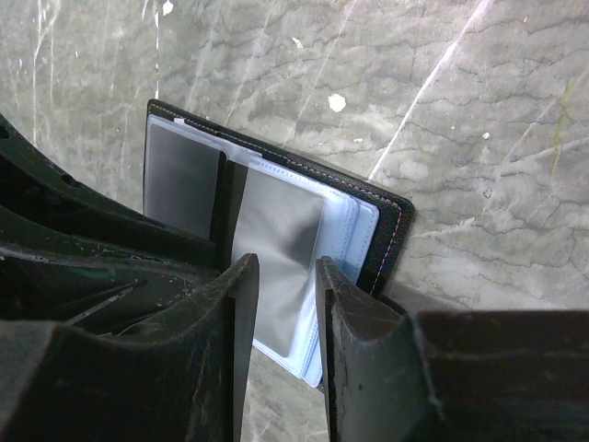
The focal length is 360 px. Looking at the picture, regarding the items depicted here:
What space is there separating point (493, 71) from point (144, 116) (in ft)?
0.616

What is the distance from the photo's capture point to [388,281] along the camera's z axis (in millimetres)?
144

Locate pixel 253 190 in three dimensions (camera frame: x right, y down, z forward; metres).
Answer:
(-0.022, -0.013, 0.165)

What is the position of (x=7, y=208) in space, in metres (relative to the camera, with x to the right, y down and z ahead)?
(-0.117, -0.004, 0.142)

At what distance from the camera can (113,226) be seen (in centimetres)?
16.4

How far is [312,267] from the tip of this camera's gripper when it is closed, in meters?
0.012

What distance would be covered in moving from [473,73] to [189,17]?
0.138 meters

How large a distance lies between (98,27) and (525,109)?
244 mm

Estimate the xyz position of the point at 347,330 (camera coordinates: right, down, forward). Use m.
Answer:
(0.009, 0.022, 0.072)

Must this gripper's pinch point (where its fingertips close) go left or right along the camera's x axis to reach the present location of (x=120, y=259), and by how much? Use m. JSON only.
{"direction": "left", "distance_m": 0.076}

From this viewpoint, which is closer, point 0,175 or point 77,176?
point 0,175

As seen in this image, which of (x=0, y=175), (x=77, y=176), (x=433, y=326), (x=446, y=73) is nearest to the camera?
(x=433, y=326)

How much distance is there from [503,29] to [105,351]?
0.124 metres

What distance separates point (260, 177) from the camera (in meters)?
0.162

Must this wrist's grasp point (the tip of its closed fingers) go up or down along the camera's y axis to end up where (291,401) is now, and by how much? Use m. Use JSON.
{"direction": "down", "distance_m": 0.083}

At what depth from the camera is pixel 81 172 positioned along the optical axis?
0.282 meters

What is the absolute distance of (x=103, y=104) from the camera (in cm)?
24.0

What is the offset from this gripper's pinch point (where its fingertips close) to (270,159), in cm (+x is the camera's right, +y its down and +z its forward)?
(-1.1, -4.2, 0.9)

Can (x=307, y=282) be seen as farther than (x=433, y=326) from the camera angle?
Yes

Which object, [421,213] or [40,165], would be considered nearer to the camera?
[421,213]

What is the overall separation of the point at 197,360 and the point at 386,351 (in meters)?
0.034

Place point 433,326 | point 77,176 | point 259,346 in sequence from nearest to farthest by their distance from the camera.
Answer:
point 433,326 → point 259,346 → point 77,176

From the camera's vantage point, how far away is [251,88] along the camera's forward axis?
16.3cm

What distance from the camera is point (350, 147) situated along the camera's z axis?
0.464ft

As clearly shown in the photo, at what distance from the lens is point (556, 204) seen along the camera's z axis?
0.106 metres

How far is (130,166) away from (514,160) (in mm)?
220

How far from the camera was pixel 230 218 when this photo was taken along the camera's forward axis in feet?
0.582
